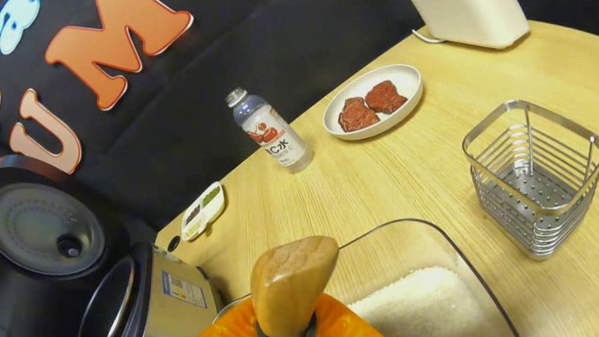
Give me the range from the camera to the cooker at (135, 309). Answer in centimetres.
About 19.3cm.
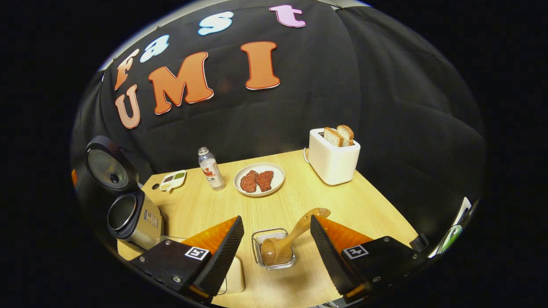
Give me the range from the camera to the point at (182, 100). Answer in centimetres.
About 53.5cm.
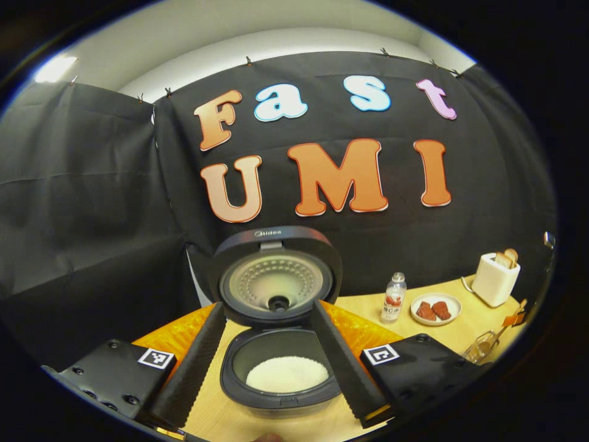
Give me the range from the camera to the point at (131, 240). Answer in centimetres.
About 61.5cm.
